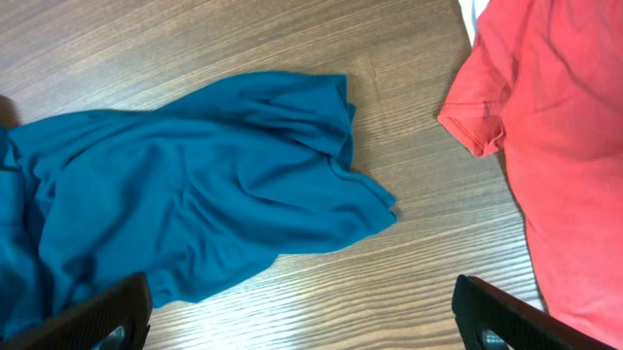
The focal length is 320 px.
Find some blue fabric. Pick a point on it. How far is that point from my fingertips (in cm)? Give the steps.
Where the fingertips would meet: at (307, 290), depth ≈ 9.5 cm
Blue fabric: at (204, 185), depth ≈ 37.9 cm
Forward = object depth - fingertip depth = 37.9 - 9.5 = 28.4 cm
Right of the fingertips ≈ -12.4 cm
Down from the fingertips ≈ -2.2 cm
Total distance = sqrt(forward^2 + right^2 + down^2) = sqrt(28.4^2 + (-12.4)^2 + (-2.2)^2) = 31.1 cm
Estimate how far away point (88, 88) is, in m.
0.394
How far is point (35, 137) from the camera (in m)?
0.407
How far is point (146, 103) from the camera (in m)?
0.386
